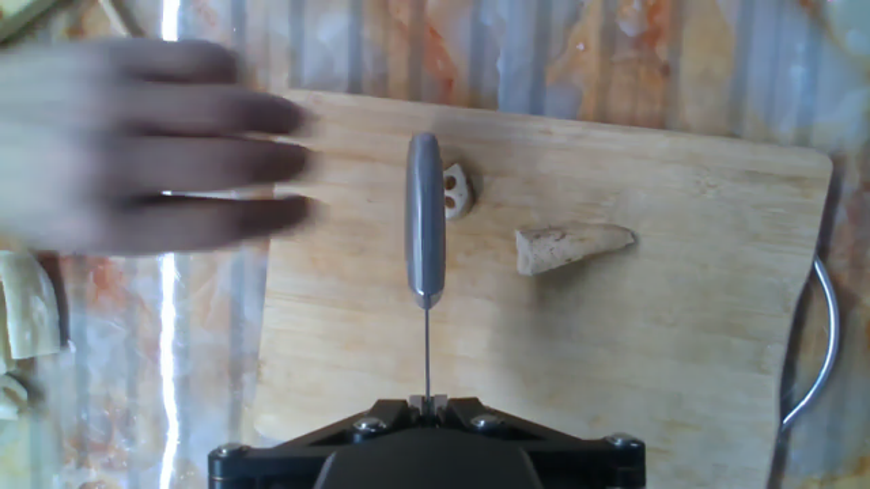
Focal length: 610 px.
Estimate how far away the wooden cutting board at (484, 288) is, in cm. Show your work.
Physical size ≈ 32.9 cm
Opposite edges: (269, 262), (789, 325)
Apparent size = √((789 − 269)² + (325 − 262)²) = 524 px
Distance from the camera = focal length × physical size ÷ apparent size = 610 × 32.9 ÷ 524 = 38.3 cm
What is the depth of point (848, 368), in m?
0.386
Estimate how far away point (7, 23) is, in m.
0.423
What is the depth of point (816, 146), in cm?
37.4
